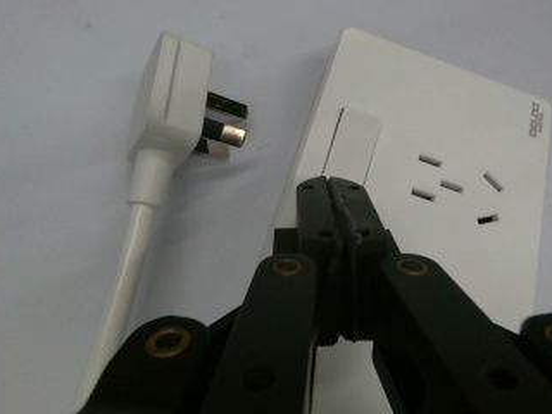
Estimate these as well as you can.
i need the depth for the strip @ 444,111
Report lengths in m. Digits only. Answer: 0.128
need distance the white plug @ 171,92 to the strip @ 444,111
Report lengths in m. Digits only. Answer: 0.091
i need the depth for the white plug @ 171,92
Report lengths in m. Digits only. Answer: 0.111
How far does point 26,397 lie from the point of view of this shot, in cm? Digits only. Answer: 11.6
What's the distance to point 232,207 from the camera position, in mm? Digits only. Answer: 138
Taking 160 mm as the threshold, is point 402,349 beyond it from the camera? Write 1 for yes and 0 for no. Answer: 0
